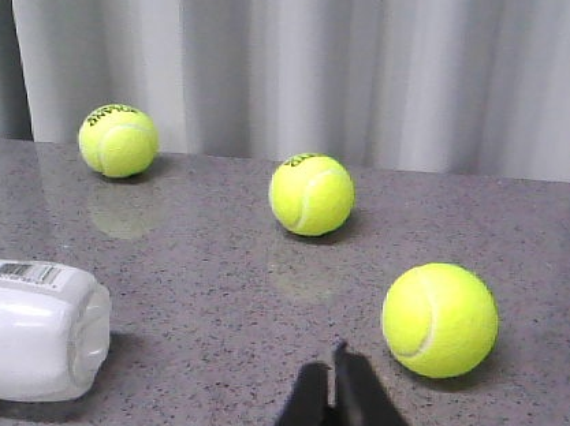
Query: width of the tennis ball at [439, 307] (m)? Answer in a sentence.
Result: Side to side, the width of the tennis ball at [439, 307] is about 0.066 metres.
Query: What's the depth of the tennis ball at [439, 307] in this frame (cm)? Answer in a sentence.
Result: The z-distance from the camera to the tennis ball at [439, 307] is 36.8 centimetres.
